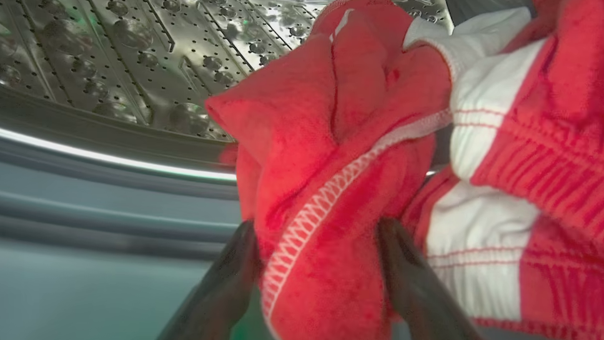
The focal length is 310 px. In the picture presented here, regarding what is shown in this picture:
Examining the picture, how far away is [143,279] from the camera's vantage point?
0.103m

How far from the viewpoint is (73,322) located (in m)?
0.091

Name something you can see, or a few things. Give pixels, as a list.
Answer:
- steel drum (106, 40)
- grey rubber ring (44, 210)

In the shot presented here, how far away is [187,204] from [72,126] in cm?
5.7

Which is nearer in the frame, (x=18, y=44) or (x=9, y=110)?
(x=9, y=110)

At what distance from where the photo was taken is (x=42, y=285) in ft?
0.308

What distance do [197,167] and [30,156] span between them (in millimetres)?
59

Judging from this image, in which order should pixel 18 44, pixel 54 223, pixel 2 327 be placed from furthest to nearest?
pixel 18 44, pixel 54 223, pixel 2 327

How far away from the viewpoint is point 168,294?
0.101 m

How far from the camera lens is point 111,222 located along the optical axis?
11.1cm

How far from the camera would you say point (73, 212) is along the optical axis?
10.9 cm

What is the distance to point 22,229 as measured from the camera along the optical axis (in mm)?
101

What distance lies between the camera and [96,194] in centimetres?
11.4

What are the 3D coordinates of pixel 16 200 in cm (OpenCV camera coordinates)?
(-9.8, 1.0, 10.5)

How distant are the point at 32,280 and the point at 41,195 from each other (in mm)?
31

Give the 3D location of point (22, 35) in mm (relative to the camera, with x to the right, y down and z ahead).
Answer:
(-207, -99, 235)
